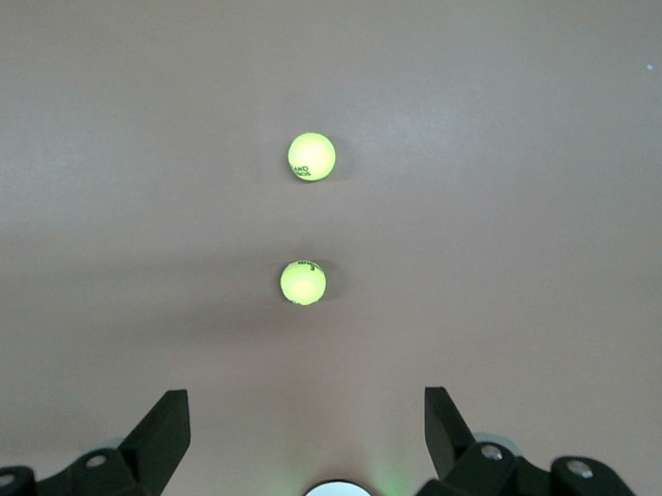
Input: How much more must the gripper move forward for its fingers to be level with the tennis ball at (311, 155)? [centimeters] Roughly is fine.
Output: 41
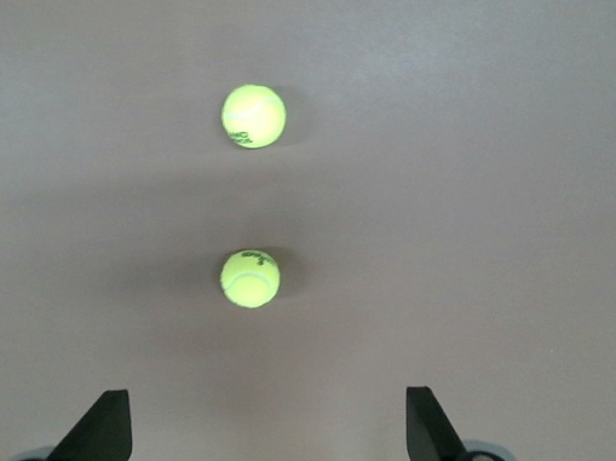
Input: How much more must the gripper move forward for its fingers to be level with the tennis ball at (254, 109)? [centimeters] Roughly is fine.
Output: 34
